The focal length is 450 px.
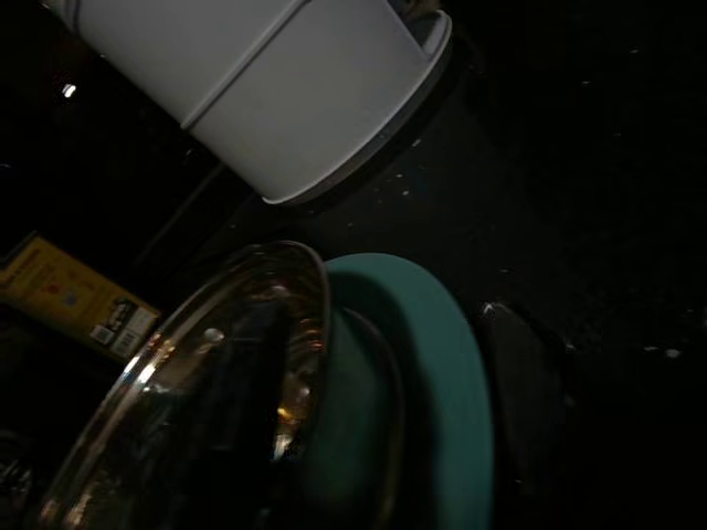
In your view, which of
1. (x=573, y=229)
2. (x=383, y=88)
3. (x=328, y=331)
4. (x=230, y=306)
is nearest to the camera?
(x=328, y=331)

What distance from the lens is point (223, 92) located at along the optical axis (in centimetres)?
33.4

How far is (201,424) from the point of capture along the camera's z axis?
7.3 cm

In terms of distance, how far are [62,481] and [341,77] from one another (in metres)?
0.291

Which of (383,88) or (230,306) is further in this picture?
(383,88)

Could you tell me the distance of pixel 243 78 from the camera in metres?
0.325

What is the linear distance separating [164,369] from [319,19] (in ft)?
0.823

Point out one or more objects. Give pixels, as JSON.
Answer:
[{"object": "glass lid", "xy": [210, 374]}]

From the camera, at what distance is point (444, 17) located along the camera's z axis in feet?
1.214

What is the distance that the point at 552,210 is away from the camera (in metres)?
0.170

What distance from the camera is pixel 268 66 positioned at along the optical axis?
1.047ft

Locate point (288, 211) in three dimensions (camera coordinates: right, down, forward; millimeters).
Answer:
(-61, -44, 405)

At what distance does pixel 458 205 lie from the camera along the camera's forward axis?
217 millimetres

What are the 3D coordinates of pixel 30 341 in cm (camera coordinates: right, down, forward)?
(-28.7, 7.3, 38.9)

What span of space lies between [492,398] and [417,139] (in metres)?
0.246

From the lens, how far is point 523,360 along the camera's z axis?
8.6 cm

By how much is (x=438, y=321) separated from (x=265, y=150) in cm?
26.2

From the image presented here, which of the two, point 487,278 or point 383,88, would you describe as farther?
point 383,88
